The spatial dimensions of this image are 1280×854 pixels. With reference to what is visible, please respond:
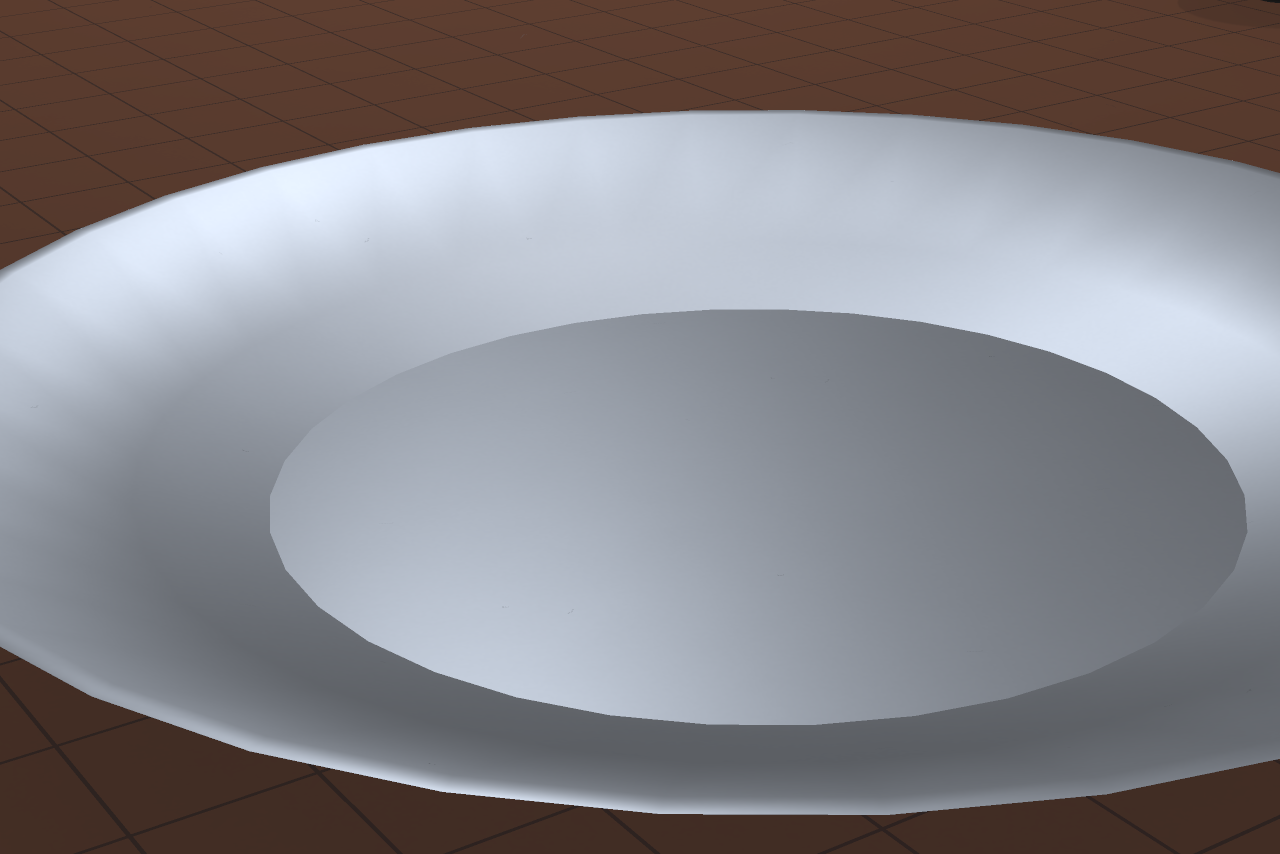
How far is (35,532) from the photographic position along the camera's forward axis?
0.929 ft

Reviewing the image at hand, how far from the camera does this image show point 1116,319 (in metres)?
0.369

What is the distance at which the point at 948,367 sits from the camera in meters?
0.362

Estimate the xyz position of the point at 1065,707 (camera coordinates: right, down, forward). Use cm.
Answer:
(4.8, 3.2, 26.0)

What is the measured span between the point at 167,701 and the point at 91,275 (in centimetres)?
14.1

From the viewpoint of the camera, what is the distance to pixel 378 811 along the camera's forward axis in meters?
0.255

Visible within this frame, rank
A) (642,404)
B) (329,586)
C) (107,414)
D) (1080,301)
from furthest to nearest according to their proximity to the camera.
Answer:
(1080,301)
(642,404)
(107,414)
(329,586)

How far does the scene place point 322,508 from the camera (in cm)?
31.8

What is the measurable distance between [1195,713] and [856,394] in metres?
0.117

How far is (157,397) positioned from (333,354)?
3.5cm

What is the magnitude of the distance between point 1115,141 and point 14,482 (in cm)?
20.4

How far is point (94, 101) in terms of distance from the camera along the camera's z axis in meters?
0.530

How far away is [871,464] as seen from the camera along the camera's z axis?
12.93 inches

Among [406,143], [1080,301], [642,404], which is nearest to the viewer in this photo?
[642,404]

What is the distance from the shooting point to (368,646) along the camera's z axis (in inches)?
11.04

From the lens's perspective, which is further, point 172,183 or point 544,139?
point 172,183

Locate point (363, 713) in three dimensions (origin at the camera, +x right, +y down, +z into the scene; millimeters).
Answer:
(-30, 31, 249)

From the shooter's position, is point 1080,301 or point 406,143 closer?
point 1080,301

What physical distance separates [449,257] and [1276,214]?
5.40 inches

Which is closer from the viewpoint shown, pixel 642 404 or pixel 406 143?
pixel 642 404

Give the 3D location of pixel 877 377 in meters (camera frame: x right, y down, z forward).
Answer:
(0.037, -0.008, 0.359)

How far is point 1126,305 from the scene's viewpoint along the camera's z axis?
372mm

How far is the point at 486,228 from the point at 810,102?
14.4cm
